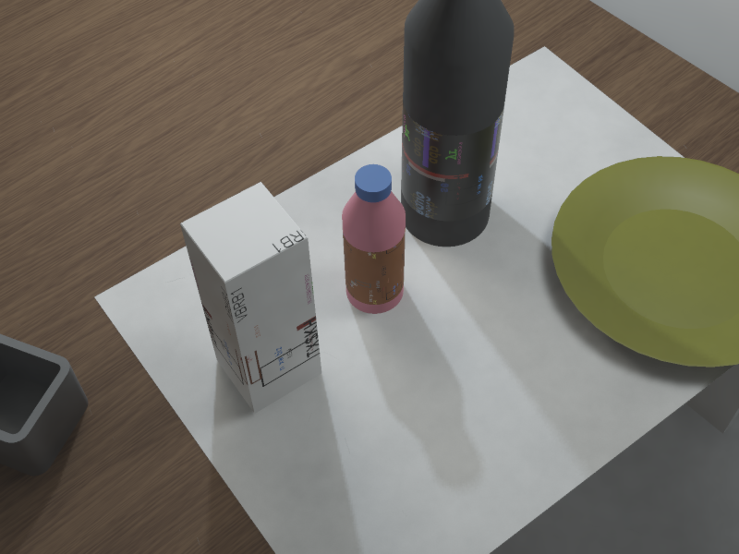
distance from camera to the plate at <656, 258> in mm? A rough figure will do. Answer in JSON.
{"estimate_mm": 944}

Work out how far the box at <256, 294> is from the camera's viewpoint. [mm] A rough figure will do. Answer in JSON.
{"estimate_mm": 730}

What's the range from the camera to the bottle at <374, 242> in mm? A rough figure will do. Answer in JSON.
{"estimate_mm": 828}

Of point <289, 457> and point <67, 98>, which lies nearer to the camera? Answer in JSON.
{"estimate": "point <289, 457>"}

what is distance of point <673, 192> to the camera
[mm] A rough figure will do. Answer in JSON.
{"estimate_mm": 983}

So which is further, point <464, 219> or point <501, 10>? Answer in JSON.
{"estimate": "point <464, 219>"}

